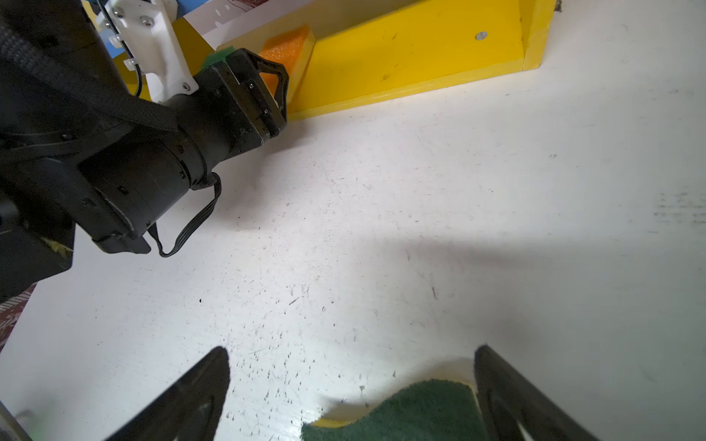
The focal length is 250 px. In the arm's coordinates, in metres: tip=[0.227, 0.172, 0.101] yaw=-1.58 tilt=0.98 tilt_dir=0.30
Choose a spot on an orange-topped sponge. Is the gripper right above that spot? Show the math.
Orange-topped sponge: at (288, 49)
Where the gripper would land: (406, 351)
Error right in the image ≈ -0.107 m
Error up in the image ≈ 0.319 m
Image right, in the arm's axes = (cos(yaw), sin(yaw)) = (cos(-1.58), sin(-1.58)) = (-0.009, -1.000)
Image up, in the arm's axes = (-sin(yaw), cos(yaw)) = (1.000, -0.009)
Move = error right · image right + error up · image up = -0.107 · (-0.009, -1.000) + 0.319 · (1.000, -0.009) = (0.320, 0.104) m
Target = tip + move = (0.227, 0.172) + (0.320, 0.104) = (0.547, 0.276) m
Distance to move = √(0.320² + 0.104²) = 0.336 m
Lined up (within 0.02 m)? 0.336 ≥ 0.02, so no
